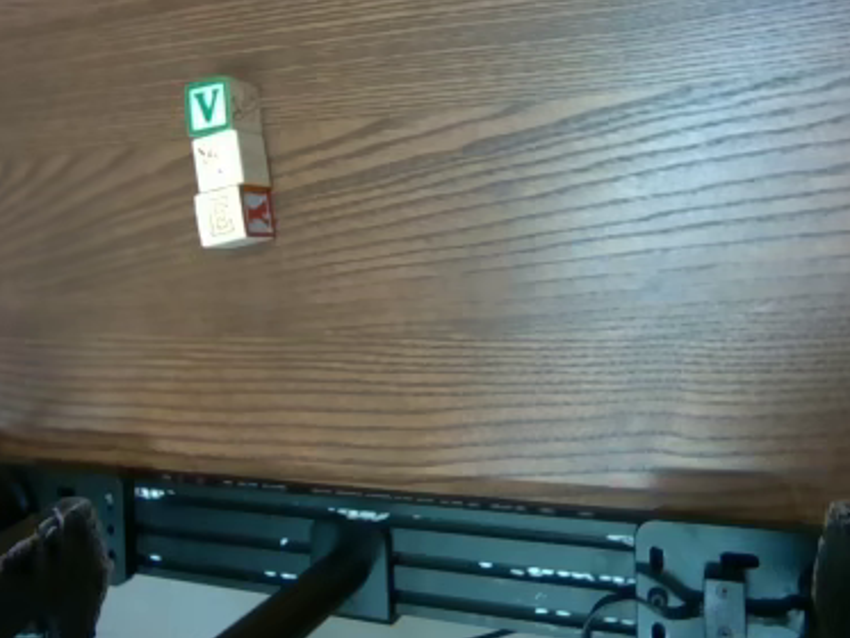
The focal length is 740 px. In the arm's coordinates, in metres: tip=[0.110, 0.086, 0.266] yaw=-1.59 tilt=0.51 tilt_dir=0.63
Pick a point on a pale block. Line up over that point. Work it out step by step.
Pale block: pixel (231, 208)
Going straight down, the gripper lands at: (643, 327)
Error right in the picture ≈ -0.219 m
Error up in the picture ≈ 0.060 m
Picture right, in the arm's axes = (cos(yaw), sin(yaw)) = (cos(-1.59), sin(-1.59)) = (-0.019, -1.000)
Picture up, in the arm's axes = (-sin(yaw), cos(yaw)) = (1.000, -0.019)
Move = error right * picture right + error up * picture up = -0.219 * (-0.019, -1.000) + 0.060 * (1.000, -0.019) = (0.064, 0.218) m
Target = tip + move = (0.110, 0.086) + (0.064, 0.218) = (0.174, 0.304) m
Length of the move = sqrt(0.064^2 + 0.218^2) = 0.227 m
Lined up to begin with (within 0.02 m)? 0.227 >= 0.02, so no
